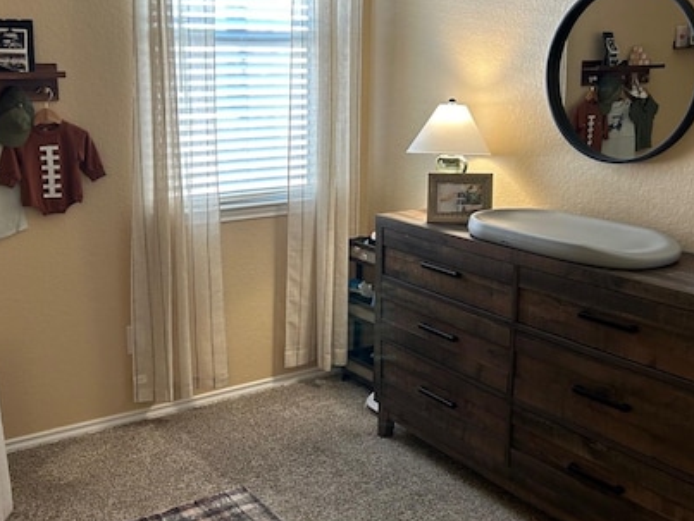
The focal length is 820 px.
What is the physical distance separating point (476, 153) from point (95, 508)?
73.0 inches

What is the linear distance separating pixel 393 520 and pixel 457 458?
360mm

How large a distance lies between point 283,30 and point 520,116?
1109 mm

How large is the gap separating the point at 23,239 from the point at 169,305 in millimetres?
637

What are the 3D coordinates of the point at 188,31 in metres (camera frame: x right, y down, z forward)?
(-0.63, -0.91, 3.21)

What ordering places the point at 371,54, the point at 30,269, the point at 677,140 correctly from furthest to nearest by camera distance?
1. the point at 371,54
2. the point at 30,269
3. the point at 677,140

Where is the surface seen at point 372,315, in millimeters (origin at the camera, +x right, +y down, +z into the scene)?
(115, 247, 3737)

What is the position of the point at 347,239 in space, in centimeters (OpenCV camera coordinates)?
(0, -10, 384)

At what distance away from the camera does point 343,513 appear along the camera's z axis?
2.82 m

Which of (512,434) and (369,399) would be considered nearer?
(512,434)

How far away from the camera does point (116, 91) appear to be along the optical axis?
3.17 metres

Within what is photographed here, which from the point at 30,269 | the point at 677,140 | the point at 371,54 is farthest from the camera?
the point at 371,54

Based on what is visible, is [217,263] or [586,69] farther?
[217,263]

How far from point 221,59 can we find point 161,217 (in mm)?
715

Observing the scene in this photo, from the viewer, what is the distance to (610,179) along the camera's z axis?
284 centimetres

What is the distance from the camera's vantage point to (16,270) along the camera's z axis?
3107 mm

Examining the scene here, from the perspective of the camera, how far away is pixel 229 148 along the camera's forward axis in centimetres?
350

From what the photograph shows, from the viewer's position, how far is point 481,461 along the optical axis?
289cm

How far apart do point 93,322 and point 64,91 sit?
930 millimetres

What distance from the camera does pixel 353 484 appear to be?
3014 millimetres

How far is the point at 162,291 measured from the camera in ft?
11.0

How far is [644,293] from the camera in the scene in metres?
2.26

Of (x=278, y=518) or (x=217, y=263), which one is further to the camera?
(x=217, y=263)
